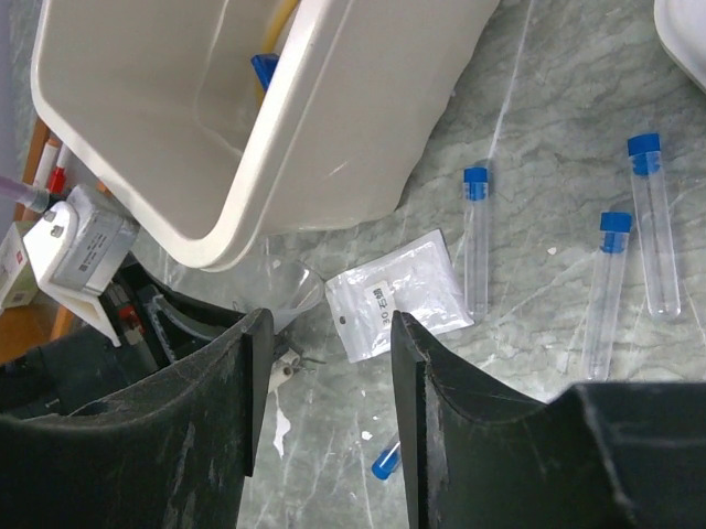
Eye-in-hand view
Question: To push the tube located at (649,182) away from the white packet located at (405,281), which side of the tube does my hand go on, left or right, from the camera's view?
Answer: Left

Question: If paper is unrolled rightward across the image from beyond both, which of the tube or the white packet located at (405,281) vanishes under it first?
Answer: The white packet

